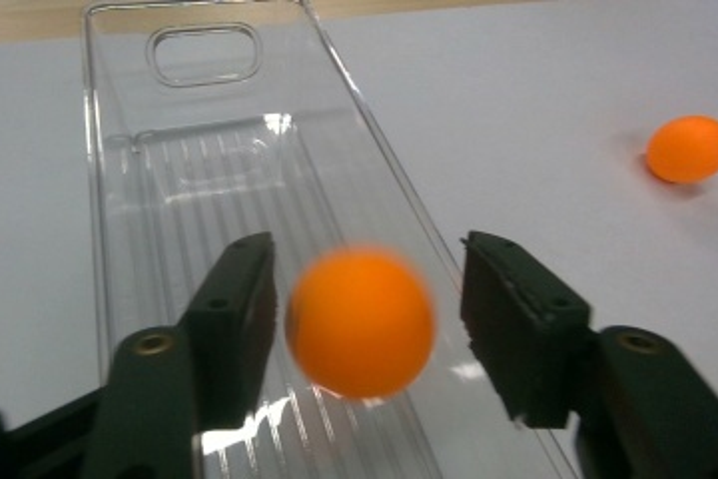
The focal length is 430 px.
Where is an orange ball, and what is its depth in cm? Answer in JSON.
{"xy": [689, 148], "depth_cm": 24.6}
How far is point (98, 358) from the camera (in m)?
0.17
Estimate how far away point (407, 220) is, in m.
0.23
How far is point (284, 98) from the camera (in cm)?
26.9
